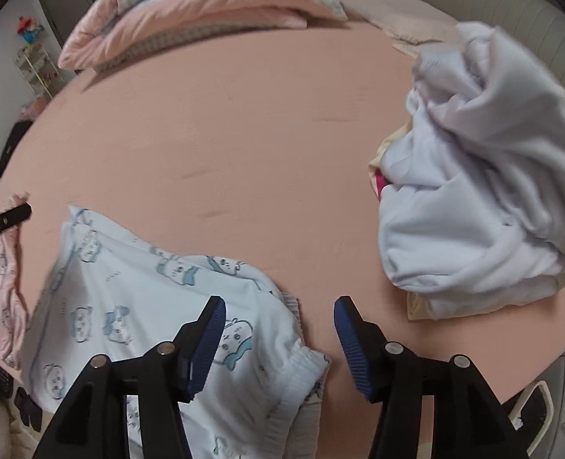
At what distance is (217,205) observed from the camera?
0.24 meters

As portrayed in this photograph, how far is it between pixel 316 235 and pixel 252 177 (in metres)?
0.09

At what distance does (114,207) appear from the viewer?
10.02 inches

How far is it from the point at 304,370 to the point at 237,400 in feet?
0.15

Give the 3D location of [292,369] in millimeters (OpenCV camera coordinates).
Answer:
(6, 87, 132)

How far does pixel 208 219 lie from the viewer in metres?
0.23

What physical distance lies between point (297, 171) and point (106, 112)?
493 millimetres

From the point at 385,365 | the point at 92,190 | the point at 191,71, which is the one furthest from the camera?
the point at 191,71

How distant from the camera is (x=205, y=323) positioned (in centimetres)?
8.8

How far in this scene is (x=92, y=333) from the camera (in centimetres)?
15.7

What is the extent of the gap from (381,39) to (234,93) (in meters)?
0.43

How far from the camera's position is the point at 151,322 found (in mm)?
160

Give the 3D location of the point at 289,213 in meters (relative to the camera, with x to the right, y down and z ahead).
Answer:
(0.007, -0.015, 0.223)

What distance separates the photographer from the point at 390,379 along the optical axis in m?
0.06

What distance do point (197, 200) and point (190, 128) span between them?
0.13m

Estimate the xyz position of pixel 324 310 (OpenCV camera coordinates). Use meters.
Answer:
(0.033, 0.063, 0.179)

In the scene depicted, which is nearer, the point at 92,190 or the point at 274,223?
the point at 274,223

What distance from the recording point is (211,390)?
121mm

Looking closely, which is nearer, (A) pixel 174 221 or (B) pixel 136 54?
(A) pixel 174 221

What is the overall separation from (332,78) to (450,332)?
38.0cm

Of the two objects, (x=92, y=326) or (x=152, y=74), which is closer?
(x=92, y=326)

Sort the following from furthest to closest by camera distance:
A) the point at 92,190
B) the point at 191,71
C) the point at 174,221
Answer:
1. the point at 191,71
2. the point at 92,190
3. the point at 174,221

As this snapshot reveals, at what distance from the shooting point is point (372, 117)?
0.28 m
